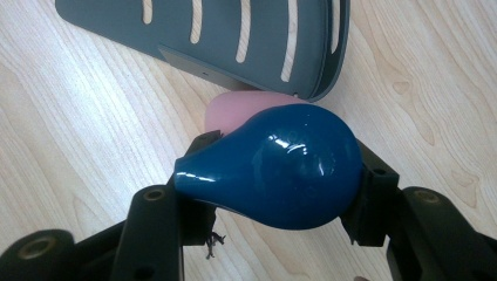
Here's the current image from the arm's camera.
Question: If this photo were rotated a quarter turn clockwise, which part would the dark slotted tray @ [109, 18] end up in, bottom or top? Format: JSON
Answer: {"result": "top"}

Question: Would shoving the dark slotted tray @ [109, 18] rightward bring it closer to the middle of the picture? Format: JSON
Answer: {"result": "yes"}

